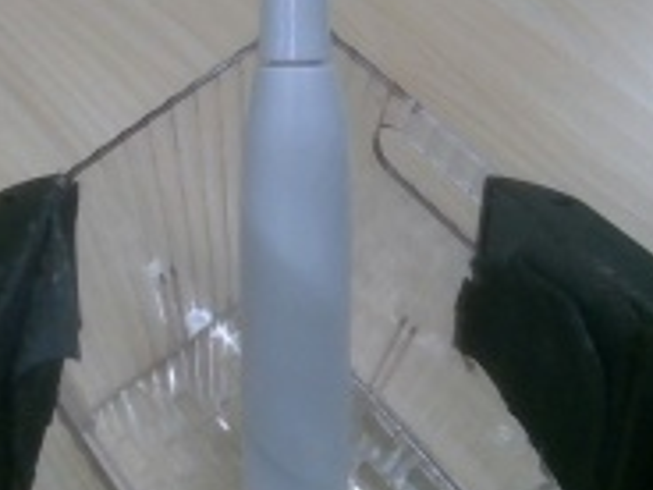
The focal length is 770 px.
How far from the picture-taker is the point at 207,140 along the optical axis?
0.173 metres

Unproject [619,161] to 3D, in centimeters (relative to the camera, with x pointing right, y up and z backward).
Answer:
(10.8, 3.2, -30.6)

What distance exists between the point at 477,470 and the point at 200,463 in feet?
0.267

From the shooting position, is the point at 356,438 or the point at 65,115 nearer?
the point at 356,438

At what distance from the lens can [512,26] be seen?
33.5cm

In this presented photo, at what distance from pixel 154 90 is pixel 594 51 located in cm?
18.2

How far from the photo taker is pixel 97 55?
0.303 m

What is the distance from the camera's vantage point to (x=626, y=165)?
306 millimetres

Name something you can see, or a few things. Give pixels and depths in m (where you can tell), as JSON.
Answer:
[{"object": "white toothbrush", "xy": [292, 268]}, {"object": "box", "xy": [165, 161], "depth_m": 0.169}]

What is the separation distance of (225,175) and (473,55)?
0.172 meters

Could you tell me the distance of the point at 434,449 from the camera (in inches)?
9.57

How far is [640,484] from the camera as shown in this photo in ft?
0.264

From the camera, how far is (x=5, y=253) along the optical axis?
7.5 centimetres

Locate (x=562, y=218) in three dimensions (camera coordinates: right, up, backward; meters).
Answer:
(0.026, 0.003, -0.092)

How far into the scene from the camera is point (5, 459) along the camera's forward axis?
6.9cm

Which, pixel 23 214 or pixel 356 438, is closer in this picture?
pixel 23 214

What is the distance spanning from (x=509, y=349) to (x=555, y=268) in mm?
14

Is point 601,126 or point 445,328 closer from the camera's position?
point 445,328
